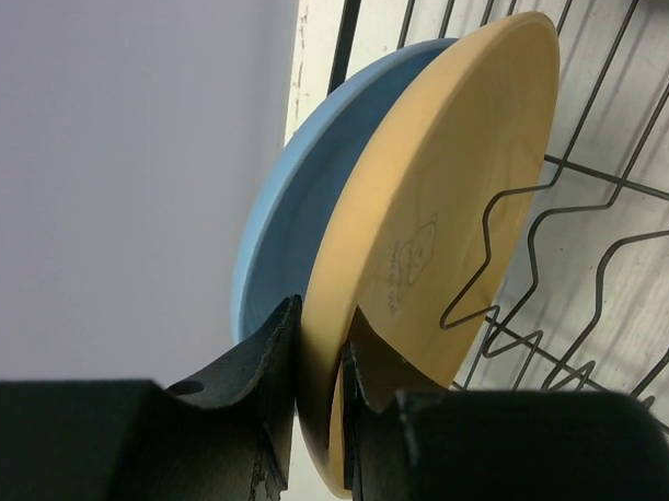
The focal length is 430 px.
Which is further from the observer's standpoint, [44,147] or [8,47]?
[44,147]

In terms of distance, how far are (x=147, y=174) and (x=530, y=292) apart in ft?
1.128

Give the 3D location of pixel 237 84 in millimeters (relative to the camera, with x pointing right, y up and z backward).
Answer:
(-98, 166, -428)

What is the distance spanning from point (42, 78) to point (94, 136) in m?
0.054

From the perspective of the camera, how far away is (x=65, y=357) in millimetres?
413

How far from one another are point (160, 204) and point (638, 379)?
1.341 ft

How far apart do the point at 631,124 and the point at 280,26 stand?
13.21 inches

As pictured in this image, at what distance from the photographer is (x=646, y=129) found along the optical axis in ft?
0.710

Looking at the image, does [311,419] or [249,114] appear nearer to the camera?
[311,419]

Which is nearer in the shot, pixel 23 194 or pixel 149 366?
pixel 23 194

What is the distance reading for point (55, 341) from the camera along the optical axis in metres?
0.402

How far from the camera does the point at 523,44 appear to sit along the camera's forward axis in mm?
142

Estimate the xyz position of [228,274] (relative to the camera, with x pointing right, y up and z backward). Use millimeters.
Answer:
(-127, -28, -511)

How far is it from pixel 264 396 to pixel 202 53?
1.306 ft

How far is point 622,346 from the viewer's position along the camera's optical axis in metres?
0.243

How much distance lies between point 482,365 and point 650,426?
30.2 cm

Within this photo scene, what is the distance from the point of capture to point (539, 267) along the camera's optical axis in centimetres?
26.9

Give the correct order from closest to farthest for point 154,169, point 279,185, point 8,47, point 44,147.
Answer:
point 279,185 < point 8,47 < point 44,147 < point 154,169

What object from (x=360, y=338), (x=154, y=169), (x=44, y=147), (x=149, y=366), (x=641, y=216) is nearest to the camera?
(x=360, y=338)

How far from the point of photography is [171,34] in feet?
1.212

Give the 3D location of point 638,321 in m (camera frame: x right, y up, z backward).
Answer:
(0.171, -0.040, -0.235)

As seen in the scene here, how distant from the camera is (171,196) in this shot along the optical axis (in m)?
0.426

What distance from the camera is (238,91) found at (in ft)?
1.417
